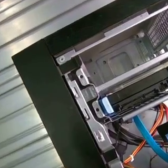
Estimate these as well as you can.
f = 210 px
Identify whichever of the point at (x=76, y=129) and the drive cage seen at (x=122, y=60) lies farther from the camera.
The drive cage seen at (x=122, y=60) is the more distant one.
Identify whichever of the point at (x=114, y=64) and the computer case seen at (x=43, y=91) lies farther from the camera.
The point at (x=114, y=64) is the more distant one.
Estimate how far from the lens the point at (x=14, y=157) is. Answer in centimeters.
It's about 38.0 centimeters away.
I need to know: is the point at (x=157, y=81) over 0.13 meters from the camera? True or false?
true
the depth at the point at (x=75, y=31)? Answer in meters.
It's roughly 0.198 meters from the lens.
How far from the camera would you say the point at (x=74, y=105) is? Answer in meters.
It's about 0.194 meters away.
